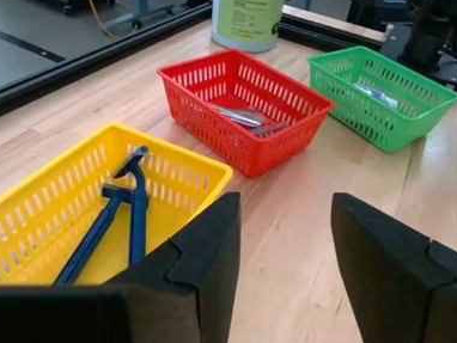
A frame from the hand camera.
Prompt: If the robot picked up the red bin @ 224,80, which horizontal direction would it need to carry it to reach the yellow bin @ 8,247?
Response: Left.

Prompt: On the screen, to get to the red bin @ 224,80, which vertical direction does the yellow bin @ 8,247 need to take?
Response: Up.

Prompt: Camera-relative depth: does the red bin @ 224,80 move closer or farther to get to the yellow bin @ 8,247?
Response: Closer.

